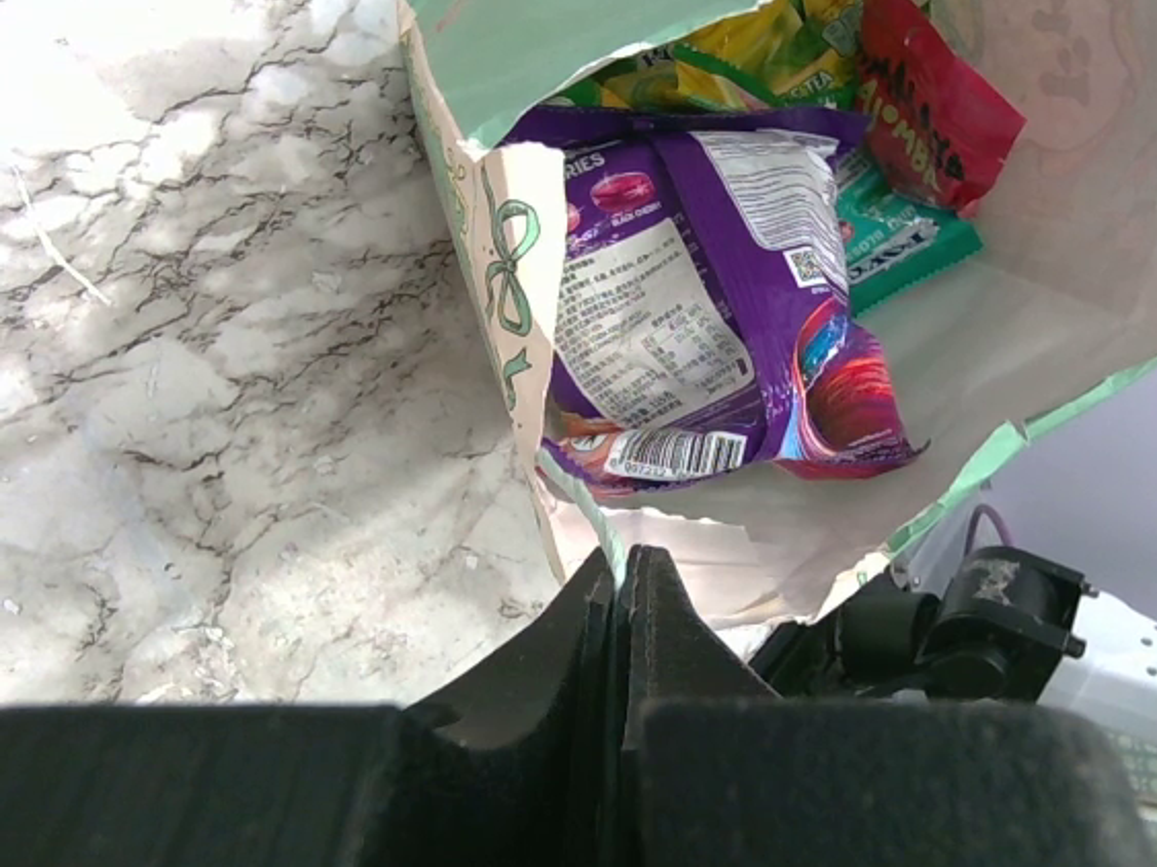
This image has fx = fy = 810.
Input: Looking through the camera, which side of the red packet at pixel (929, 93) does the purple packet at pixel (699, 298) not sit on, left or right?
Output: right
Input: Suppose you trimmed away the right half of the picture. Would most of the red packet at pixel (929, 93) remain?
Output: no
